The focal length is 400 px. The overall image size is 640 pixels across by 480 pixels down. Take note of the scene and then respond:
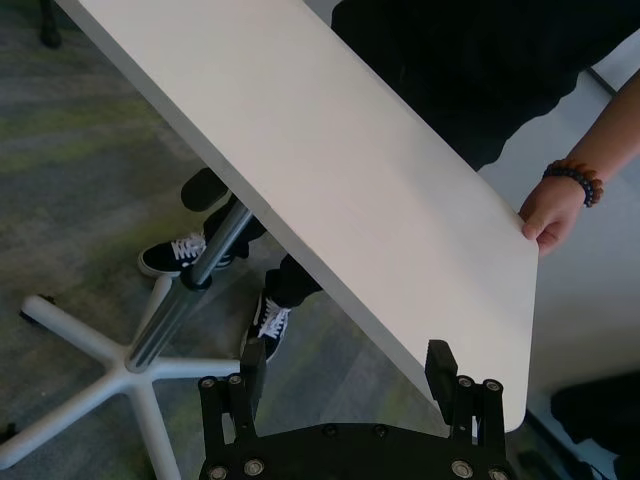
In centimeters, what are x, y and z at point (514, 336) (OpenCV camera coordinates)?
(16.2, 7.8, 32.6)

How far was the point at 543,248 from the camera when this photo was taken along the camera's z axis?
0.53 meters

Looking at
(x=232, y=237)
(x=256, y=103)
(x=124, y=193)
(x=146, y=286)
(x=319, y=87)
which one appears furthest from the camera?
(x=124, y=193)

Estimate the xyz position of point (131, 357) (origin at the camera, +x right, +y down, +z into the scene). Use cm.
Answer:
(-37.5, 22.9, 78.0)

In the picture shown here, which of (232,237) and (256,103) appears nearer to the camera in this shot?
(256,103)

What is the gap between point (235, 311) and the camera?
1162 millimetres

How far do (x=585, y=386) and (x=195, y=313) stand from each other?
146.3cm

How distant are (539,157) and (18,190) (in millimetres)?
1517

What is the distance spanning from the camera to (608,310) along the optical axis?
1.36m

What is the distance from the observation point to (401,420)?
1277 mm

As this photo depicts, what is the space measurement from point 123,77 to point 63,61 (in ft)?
0.64

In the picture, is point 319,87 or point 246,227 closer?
point 319,87

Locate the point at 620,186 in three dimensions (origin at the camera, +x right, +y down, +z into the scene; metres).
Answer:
(0.929, -0.173, 1.206)

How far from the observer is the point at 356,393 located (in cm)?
123.8

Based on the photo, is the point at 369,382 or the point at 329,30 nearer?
the point at 329,30

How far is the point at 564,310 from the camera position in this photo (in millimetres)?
1430

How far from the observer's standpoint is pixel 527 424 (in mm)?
1668

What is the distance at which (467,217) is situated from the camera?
0.43 metres

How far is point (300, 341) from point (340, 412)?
0.786 ft

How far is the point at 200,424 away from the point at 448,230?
2.626 feet

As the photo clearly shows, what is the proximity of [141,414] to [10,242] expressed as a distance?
517 mm

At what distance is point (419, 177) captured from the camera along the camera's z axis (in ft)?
1.39

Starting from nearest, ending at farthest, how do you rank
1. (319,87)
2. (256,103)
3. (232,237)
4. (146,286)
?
(256,103) → (319,87) → (232,237) → (146,286)
